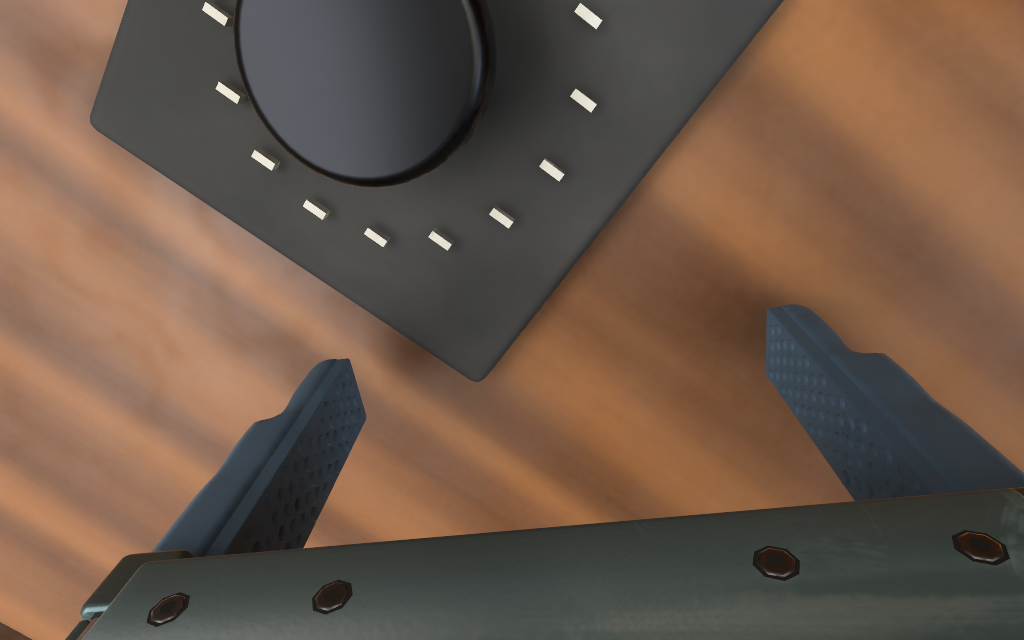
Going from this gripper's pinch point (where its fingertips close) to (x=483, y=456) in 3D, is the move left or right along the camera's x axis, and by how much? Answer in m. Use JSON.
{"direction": "left", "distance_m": 0.021}

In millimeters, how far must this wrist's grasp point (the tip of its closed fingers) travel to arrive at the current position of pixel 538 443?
38

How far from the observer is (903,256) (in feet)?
0.501

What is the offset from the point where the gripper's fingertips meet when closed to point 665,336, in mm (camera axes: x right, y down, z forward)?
(32, -8, 7)

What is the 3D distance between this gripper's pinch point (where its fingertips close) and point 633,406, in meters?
0.033

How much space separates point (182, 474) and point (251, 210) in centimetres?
11.0

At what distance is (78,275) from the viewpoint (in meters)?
0.188

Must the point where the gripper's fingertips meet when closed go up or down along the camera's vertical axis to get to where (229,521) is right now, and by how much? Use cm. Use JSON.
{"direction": "down", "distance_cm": 2.4}

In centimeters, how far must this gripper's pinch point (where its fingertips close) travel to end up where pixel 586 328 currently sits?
1.7

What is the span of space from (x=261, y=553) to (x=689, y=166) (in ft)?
0.417

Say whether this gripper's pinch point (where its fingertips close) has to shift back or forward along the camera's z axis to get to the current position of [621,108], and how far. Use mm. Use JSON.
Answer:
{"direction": "back", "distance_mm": 22}

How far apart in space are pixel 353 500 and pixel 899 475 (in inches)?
6.60

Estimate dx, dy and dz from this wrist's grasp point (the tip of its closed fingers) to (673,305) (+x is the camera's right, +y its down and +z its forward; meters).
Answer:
(0.033, -0.016, 0.003)

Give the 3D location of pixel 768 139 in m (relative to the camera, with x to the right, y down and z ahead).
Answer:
(0.063, -0.044, 0.146)

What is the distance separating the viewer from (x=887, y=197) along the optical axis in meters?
0.148

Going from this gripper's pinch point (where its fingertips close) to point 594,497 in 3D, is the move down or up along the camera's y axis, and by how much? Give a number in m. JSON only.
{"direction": "down", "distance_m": 0.046}

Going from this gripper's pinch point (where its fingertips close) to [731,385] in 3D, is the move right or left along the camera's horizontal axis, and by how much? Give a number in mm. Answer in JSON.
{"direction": "right", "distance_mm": 52}

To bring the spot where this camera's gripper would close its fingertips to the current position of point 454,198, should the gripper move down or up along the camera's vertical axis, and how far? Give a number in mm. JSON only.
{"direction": "up", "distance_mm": 44}

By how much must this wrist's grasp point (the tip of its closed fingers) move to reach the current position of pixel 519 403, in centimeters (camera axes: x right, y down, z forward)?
(-0.9, 1.3, 2.2)

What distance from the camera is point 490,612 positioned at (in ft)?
0.212
